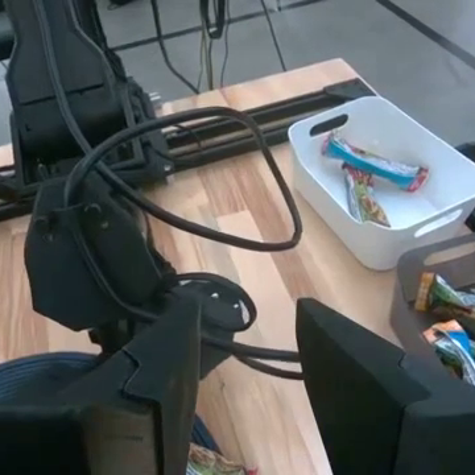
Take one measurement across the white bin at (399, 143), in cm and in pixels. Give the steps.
Physical size ≈ 16.4 cm
Edge pixels: (335, 231), (416, 122)
Size in pixels = sqrt((416 - 335)^2 + (231 - 122)^2) = 136 px
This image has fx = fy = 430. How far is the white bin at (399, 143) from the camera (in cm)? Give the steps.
Distance = focal length * physical size / size in pixels = 430 * 16.4 / 136 = 51.9 cm
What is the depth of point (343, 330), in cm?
8.4
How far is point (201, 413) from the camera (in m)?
0.394
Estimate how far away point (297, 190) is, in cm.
56.2
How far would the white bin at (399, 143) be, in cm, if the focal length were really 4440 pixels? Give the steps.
Distance = focal length * physical size / size in pixels = 4440 * 16.4 / 136 = 535.4 cm
